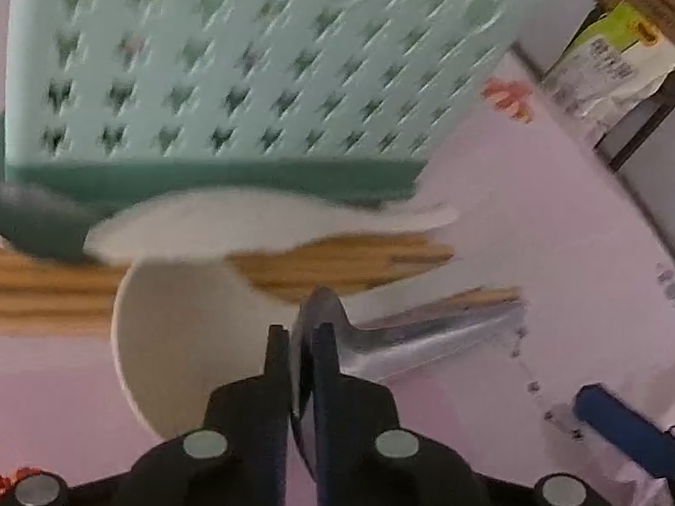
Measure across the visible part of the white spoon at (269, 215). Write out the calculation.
True size ≈ 2.1 cm
Edge pixels: (267, 190), (272, 252)
Size in pixels = √((272 − 267)² + (252 − 190)²) = 62 px
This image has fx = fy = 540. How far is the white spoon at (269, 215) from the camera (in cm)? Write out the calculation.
Distance from the camera = focal length × true size / size in pixels = 540 × 2.1 / 62 = 18.3 cm
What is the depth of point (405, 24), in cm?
17.0
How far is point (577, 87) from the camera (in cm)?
132.6
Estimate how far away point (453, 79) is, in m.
0.201
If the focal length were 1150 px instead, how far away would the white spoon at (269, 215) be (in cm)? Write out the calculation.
Distance from the camera = focal length × true size / size in pixels = 1150 × 2.1 / 62 = 39.0 cm
